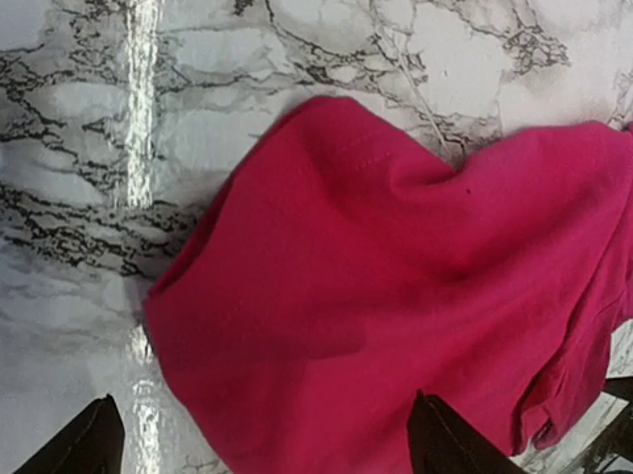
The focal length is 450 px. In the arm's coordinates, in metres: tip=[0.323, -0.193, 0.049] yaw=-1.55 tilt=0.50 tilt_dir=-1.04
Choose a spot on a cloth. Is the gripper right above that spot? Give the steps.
Cloth: at (356, 273)
Going straight down, the gripper lands at: (212, 353)
Offset right in the picture ≈ 0.049 m
Offset up in the picture ≈ 0.017 m
Picture right, in the arm's axes = (cos(yaw), sin(yaw)) = (cos(-1.55), sin(-1.55)) = (0.021, -1.000)
Picture up, in the arm's axes = (-sin(yaw), cos(yaw)) = (1.000, 0.021)
Move = offset right * picture right + offset up * picture up = 0.049 * (0.021, -1.000) + 0.017 * (1.000, 0.021) = (0.018, -0.049) m
New position = tip + move = (0.323, -0.193) + (0.018, -0.049) = (0.341, -0.242) m
Length of the move = sqrt(0.018^2 + (-0.049)^2) = 0.052 m
Lined up (within 0.02 m)? 0.052 >= 0.02, so no
